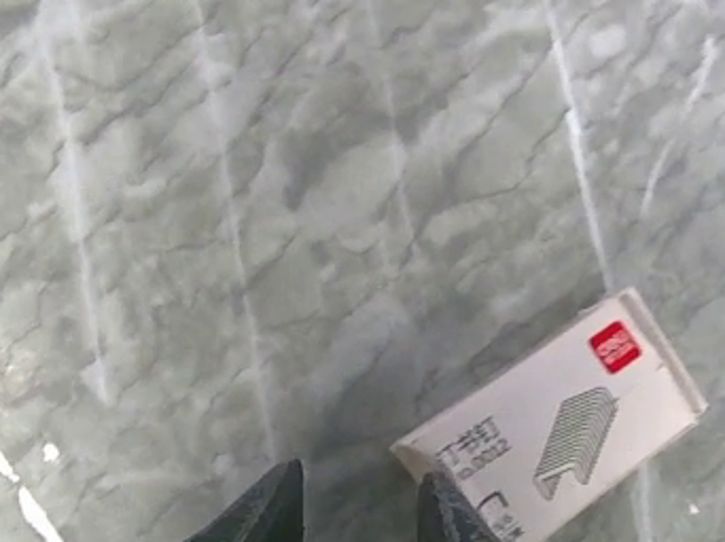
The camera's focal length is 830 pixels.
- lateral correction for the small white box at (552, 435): Right
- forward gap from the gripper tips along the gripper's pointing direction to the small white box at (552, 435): 0.5 in
